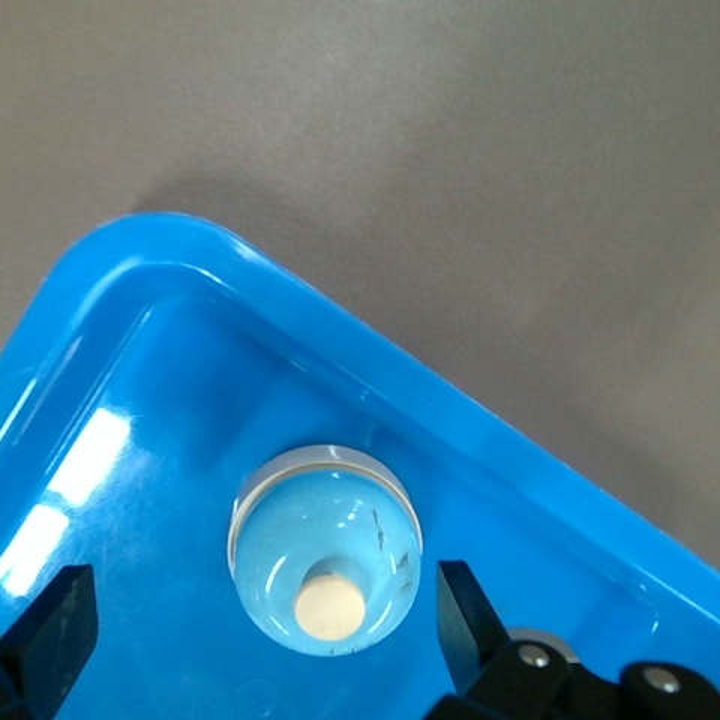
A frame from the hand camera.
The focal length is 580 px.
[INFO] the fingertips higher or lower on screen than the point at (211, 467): Lower.
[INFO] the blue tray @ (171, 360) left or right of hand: Left.
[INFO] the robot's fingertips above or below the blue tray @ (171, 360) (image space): Below.
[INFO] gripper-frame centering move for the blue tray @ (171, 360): Left: 0.031 m, then up: 0.057 m.
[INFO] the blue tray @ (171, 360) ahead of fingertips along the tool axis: 0.031 m.
